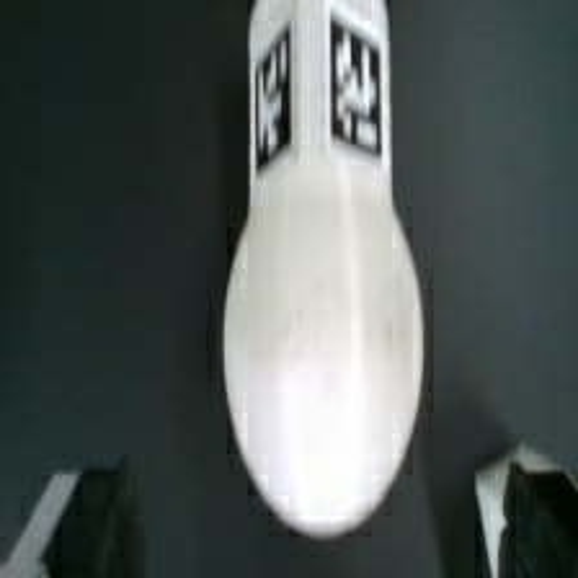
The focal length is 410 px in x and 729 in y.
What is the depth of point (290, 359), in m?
0.101
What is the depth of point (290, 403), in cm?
10.2
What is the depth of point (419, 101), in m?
0.163
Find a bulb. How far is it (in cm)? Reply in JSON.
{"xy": [321, 310], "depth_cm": 10.0}
